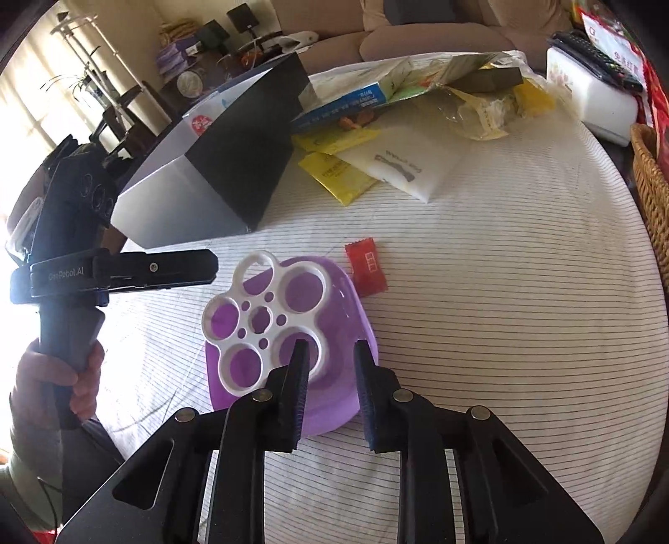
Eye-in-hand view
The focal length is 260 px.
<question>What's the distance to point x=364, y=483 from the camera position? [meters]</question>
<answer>It's roughly 0.118 meters from the lens.</answer>
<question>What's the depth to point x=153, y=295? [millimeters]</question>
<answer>About 289 millimeters from the camera.</answer>
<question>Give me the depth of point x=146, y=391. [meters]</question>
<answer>Point x=146, y=391 sits about 0.211 meters away.</answer>
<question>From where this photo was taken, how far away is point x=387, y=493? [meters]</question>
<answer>Around 0.110 meters.</answer>
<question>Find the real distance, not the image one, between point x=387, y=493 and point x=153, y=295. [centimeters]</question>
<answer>It's about 34.3 centimeters.</answer>
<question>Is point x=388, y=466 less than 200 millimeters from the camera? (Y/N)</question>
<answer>Y</answer>
